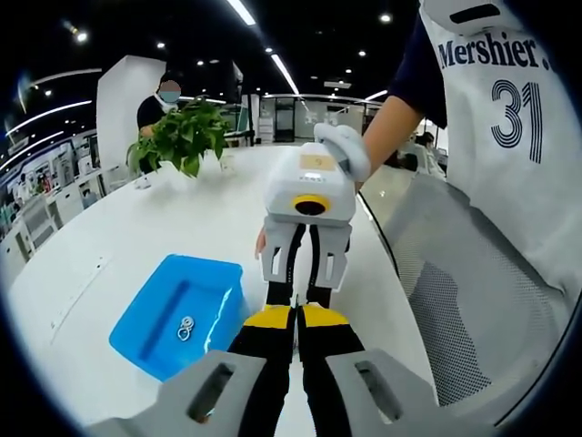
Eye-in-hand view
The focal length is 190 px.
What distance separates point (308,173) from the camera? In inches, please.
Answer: Maybe 5.1 inches.
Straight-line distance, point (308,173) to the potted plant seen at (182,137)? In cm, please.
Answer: 53.4 centimetres
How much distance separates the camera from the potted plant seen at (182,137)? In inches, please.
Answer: Maybe 18.6 inches.
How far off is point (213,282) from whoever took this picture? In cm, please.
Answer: Estimated at 24.7 centimetres.
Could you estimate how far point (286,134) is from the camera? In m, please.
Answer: Point (286,134) sits about 5.666 metres away.
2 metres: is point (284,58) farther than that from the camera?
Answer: yes
